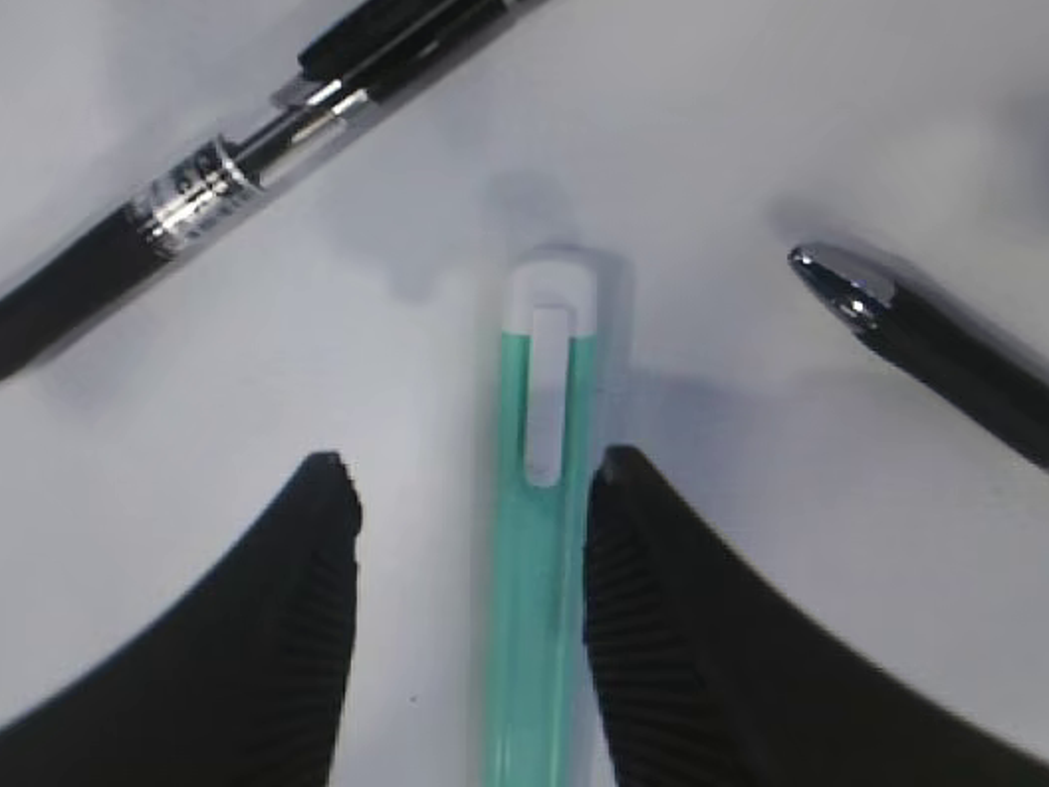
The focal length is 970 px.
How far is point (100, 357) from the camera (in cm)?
17.2
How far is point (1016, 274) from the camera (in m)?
0.161
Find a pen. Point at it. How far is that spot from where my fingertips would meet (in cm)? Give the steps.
Where the fingertips would meet: at (464, 477), depth ≈ 12.1 cm
Pen: at (948, 355), depth ≈ 15.6 cm
Forward = object depth - fingertip depth = 15.6 - 12.1 = 3.5 cm
Right of the fingertips ≈ 7.7 cm
Down from the fingertips ≈ -1.2 cm
Total distance = √(forward² + right² + down²) = √(3.5² + 7.7² + (-1.2)²) = 8.5 cm
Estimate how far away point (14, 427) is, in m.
0.176
